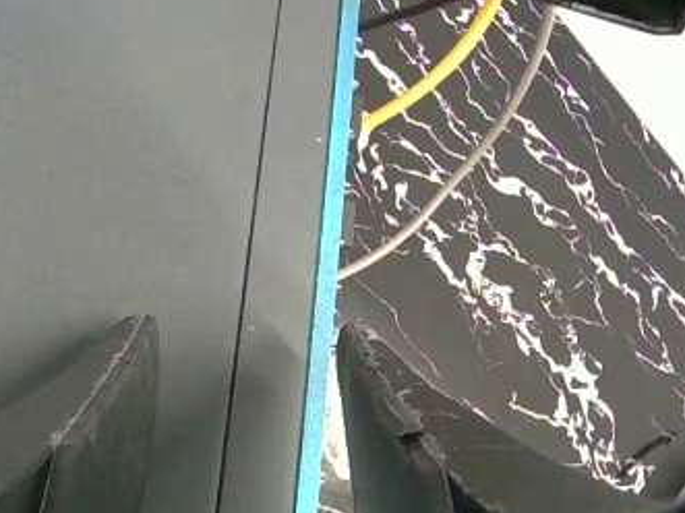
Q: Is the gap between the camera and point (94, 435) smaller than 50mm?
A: no
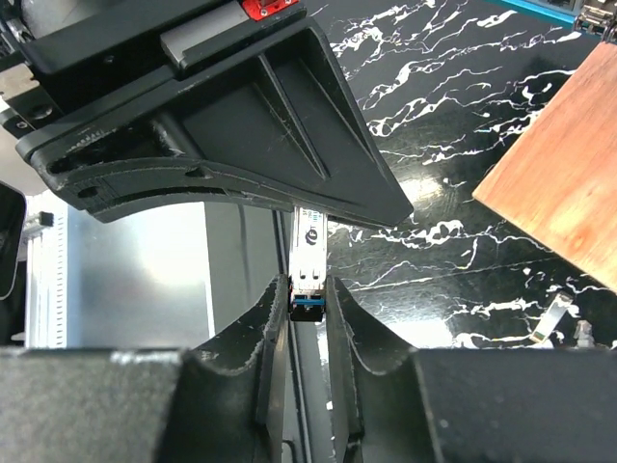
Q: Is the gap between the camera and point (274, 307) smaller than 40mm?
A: no
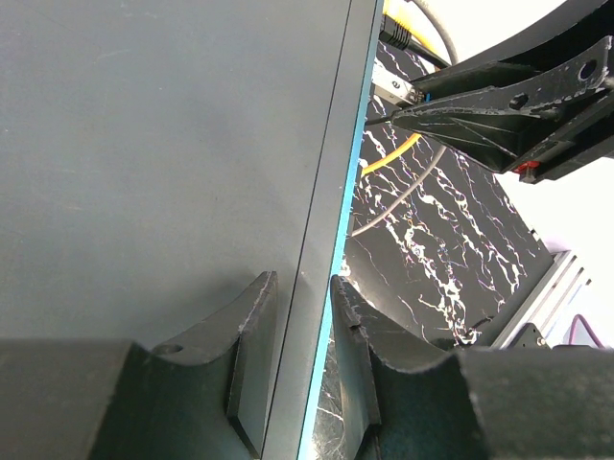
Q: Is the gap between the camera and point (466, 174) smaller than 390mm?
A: no
